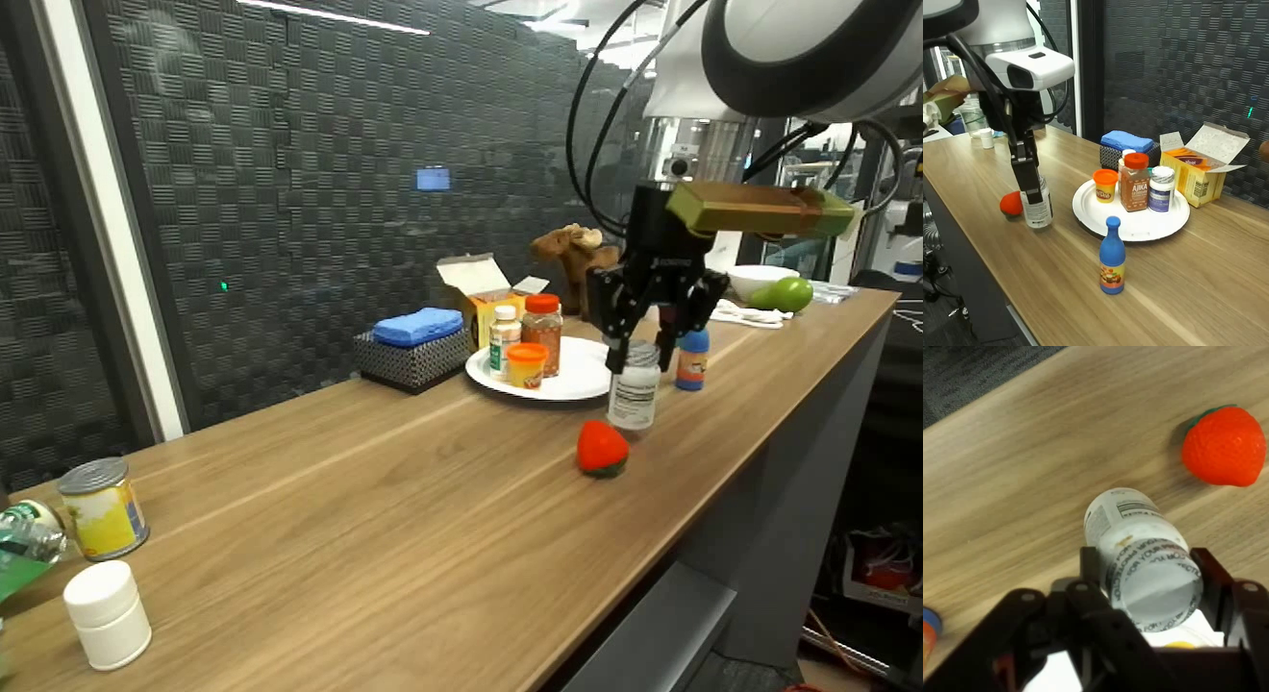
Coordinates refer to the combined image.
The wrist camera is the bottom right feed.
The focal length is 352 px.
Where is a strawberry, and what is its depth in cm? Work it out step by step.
Position in the image: (1225, 446)
Opposite edges: (1203, 412), (1240, 487)
Apparent size = √((1240 - 1203)² + (487 - 412)²) = 84 px
True size ≈ 4.7 cm
Depth = focal length · true size / apparent size = 352 · 4.7 / 84 = 19.7 cm
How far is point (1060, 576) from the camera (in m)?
0.257
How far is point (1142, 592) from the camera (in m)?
0.147
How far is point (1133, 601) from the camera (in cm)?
14.8
